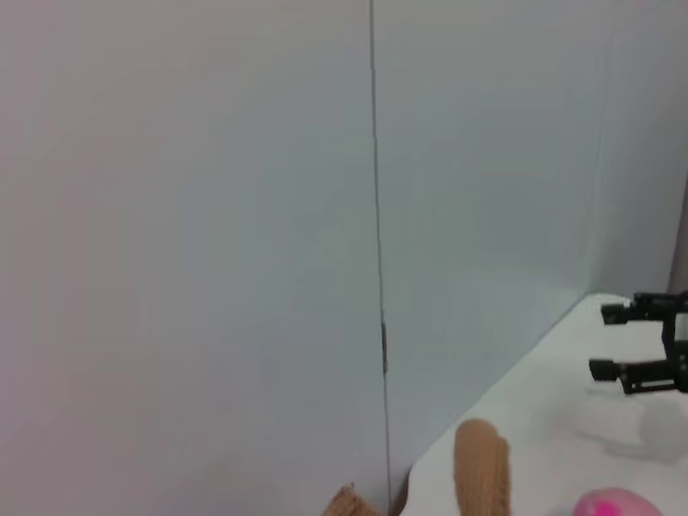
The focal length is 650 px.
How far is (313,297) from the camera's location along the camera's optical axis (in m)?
0.41

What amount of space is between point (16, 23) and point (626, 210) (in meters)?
0.79

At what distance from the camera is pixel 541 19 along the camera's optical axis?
546 millimetres

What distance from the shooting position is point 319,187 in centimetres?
38.7

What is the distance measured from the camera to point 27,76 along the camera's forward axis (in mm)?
246

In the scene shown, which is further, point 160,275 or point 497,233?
point 497,233

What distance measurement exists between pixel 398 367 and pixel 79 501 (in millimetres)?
261

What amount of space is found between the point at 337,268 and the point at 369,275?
0.04m

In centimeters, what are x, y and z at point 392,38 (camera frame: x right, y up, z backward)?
(3.4, 13.7, -40.4)

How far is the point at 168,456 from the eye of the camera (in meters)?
0.34

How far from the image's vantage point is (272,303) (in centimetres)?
38.0

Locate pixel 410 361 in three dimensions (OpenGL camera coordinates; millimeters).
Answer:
(58, -80, -519)

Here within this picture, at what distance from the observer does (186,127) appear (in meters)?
0.30

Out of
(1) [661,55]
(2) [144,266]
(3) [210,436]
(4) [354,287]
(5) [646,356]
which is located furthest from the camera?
(1) [661,55]

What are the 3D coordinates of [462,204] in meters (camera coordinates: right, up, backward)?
(0.101, 0.045, -0.523)

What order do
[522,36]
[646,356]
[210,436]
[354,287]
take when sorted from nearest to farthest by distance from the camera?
1. [210,436]
2. [354,287]
3. [522,36]
4. [646,356]

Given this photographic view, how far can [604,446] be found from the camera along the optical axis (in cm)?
56.7

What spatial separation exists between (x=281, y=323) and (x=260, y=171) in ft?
0.31

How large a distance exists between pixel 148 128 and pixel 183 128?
18 mm

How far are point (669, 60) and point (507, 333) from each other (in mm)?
451

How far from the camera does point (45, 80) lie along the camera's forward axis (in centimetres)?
25.2

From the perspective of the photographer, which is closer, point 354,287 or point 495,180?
point 354,287

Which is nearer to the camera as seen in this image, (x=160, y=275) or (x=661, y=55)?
(x=160, y=275)
